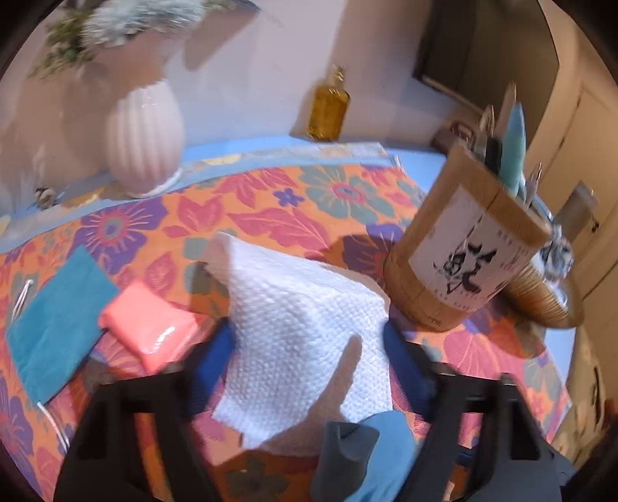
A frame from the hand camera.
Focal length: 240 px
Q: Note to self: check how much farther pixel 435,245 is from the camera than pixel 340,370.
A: 0.020 m
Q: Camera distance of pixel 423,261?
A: 0.145 m
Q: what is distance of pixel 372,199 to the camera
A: 0.261 m
